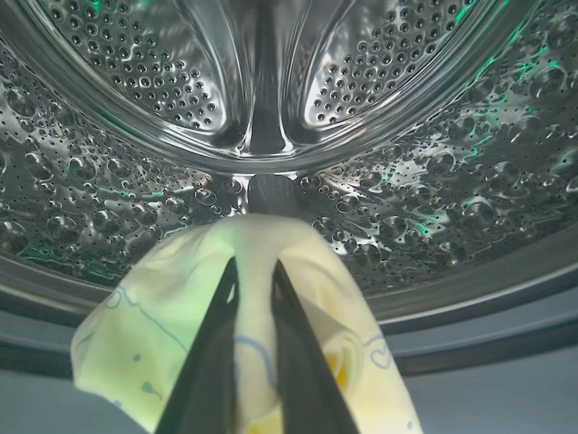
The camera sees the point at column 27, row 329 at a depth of 5 inches.
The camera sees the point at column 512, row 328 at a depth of 6 inches.
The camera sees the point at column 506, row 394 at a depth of 5 inches.
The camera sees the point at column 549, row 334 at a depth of 5 inches.
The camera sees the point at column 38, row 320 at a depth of 6 inches.
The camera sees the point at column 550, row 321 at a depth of 5 inches.
